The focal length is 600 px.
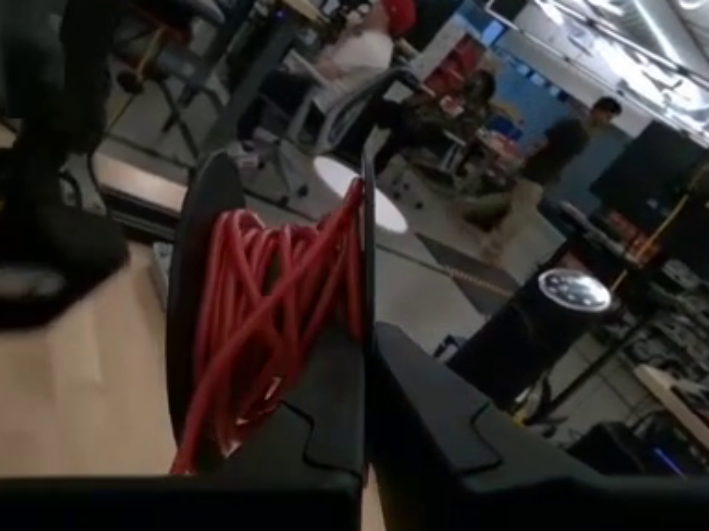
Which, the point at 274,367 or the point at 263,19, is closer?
the point at 274,367

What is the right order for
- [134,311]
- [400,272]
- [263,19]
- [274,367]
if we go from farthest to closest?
[400,272] > [263,19] > [134,311] > [274,367]

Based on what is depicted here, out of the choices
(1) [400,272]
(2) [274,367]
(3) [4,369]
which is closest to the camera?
(2) [274,367]

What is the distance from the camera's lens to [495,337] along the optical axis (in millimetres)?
1127

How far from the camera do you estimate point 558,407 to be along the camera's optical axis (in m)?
2.948

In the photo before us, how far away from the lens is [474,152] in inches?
212.20

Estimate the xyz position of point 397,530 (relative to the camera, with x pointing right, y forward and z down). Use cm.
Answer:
(0.5, 8.2, 3.5)

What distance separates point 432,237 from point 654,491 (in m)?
4.839

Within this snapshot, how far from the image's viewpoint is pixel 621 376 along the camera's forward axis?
12.189 feet

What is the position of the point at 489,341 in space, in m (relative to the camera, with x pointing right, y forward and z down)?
(0.244, 1.133, 0.139)

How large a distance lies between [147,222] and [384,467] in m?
0.684

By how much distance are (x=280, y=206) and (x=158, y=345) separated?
2.794 meters

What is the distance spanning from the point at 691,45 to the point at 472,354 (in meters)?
5.022

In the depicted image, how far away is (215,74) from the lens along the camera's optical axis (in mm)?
3147

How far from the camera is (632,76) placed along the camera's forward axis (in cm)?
525.0

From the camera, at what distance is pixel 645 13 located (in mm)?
5072

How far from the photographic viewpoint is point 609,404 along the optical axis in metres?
3.666

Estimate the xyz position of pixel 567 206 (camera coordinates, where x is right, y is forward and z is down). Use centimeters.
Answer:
(99.0, 290.3, -28.1)

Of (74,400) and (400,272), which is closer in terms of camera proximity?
(74,400)

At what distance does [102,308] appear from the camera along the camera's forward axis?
0.570 metres

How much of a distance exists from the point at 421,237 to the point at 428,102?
1.101 metres

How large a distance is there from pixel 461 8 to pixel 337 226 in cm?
566.4

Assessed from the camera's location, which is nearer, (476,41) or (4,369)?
(4,369)
